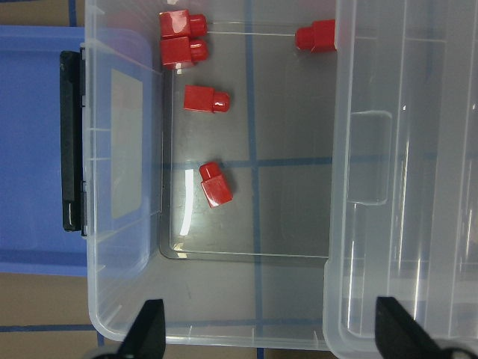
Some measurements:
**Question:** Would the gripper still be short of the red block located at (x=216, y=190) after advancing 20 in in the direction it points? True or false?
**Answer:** false

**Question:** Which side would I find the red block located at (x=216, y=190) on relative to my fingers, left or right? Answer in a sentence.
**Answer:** Aligning the TCP with the red block located at (x=216, y=190) requires a shift to the left.

